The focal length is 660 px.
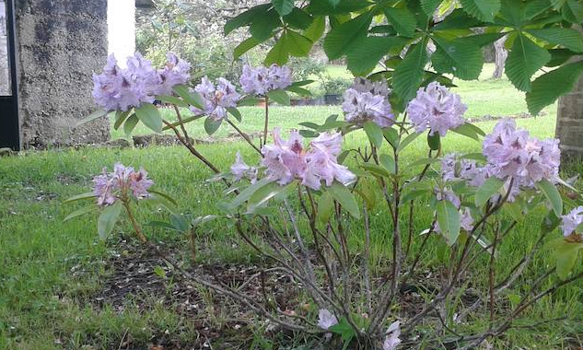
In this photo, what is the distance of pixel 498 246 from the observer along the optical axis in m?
2.70

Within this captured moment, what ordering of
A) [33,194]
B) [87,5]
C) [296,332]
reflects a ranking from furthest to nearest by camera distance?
[87,5]
[33,194]
[296,332]

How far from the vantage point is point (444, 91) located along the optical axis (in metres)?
1.51

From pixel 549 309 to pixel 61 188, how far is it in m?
3.15

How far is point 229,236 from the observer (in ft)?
10.4

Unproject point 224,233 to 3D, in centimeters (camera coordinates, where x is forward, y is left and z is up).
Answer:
(319, 32, -28)

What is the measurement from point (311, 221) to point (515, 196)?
1.66 feet

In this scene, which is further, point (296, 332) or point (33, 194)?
point (33, 194)

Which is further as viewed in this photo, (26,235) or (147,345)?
(26,235)

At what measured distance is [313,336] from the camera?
210 centimetres

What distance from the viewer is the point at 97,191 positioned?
5.77ft

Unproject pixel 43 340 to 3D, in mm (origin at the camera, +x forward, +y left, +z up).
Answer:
(2167, 786, -525)

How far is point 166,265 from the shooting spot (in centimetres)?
287

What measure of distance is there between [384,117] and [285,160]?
38 cm

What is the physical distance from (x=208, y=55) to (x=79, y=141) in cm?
682

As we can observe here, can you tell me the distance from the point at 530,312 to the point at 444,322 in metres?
0.51

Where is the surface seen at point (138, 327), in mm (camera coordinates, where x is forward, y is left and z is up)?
(2238, 505, -504)

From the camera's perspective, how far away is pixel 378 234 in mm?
3070

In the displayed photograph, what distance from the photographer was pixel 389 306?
1.84 m

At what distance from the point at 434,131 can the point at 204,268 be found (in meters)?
1.53

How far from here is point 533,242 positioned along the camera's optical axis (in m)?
2.78

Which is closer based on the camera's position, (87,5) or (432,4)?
(432,4)

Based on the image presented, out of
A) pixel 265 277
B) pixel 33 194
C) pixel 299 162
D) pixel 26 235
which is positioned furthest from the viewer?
pixel 33 194
